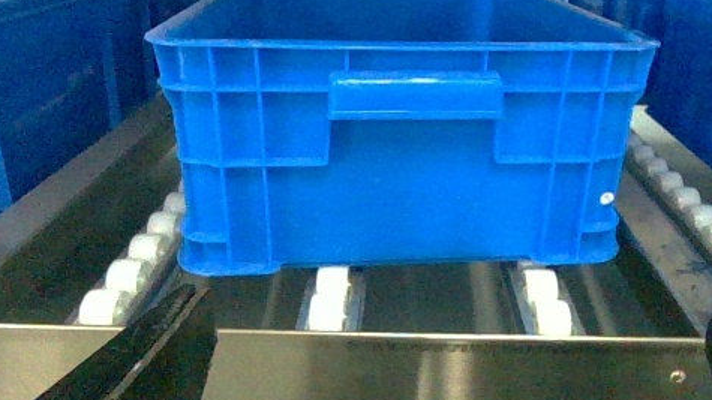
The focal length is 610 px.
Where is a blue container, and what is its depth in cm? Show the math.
Position in the image: (445, 126)
Edges: (176, 126), (631, 110)
Size in the image = sqrt((631 - 176)**2 + (126 - 110)**2) = 455 px
Real size ~ 29.3 cm
Distance = focal length * real size / size in the image = 610 * 29.3 / 455 = 39.3 cm
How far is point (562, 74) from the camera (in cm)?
37.7
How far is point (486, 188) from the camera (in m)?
0.408
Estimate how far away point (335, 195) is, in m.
0.400
